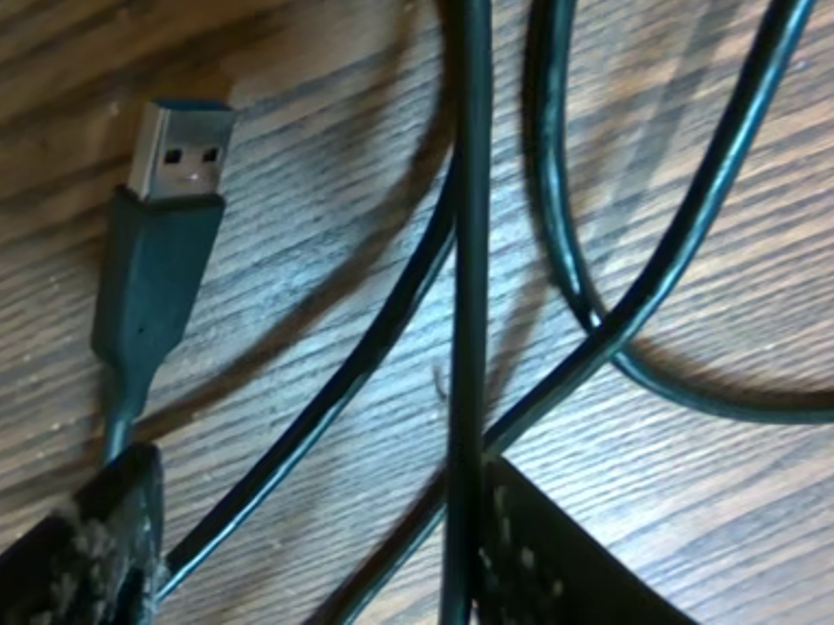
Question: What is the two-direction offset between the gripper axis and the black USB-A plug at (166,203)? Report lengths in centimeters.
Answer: Left 2.0 cm and up 3.5 cm

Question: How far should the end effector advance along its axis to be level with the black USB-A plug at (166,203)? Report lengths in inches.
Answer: Approximately 0.5 in

